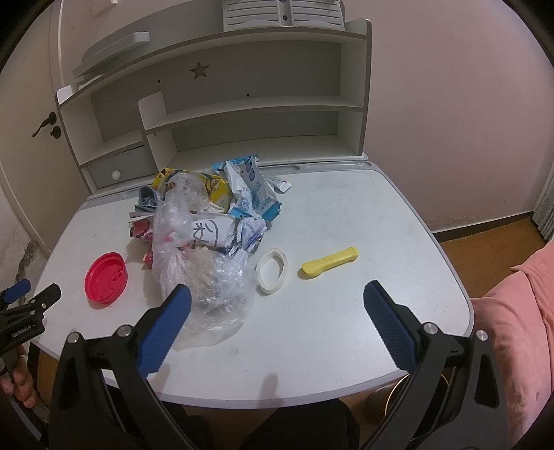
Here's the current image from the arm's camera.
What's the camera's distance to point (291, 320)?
205 millimetres
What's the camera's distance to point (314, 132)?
536 millimetres
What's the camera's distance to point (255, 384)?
159 millimetres
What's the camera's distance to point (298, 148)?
479 millimetres
